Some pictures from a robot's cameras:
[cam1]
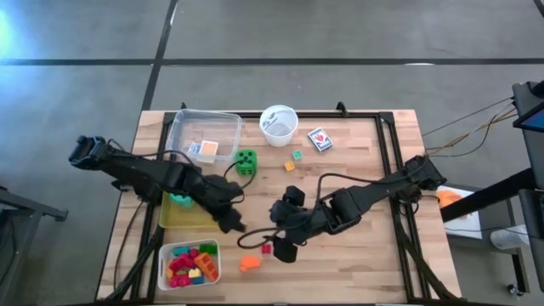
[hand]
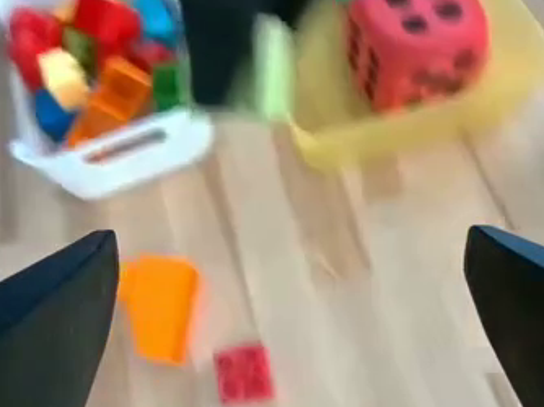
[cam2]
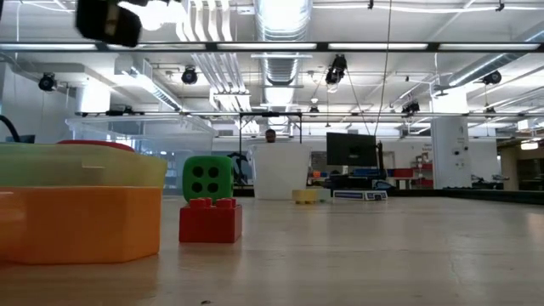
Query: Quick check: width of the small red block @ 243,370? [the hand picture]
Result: 3.2 centimetres.
